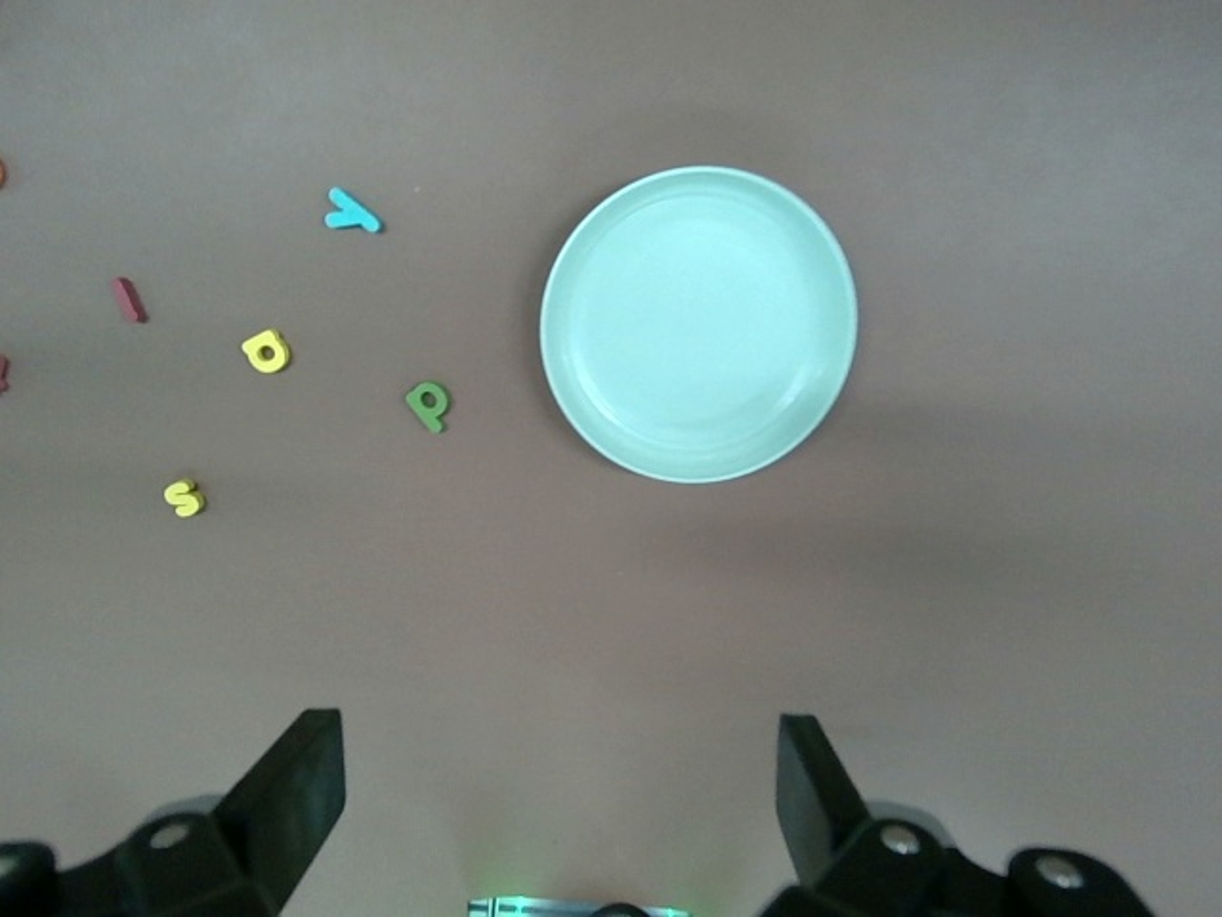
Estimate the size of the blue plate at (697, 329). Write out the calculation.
Actual size ≈ 19.9 cm
Edge pixels: (698, 167), (698, 482)
Apparent size = 482 - 167 = 315 px
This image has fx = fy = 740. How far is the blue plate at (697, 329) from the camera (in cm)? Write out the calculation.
Depth = focal length · actual size / apparent size = 740 · 19.9 / 315 = 46.7 cm
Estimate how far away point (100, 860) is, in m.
0.107
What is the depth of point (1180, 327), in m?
0.492
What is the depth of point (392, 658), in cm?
56.2
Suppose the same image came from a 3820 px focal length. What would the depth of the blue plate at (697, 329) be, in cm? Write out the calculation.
Depth = focal length · actual size / apparent size = 3820 · 19.9 / 315 = 241.3 cm
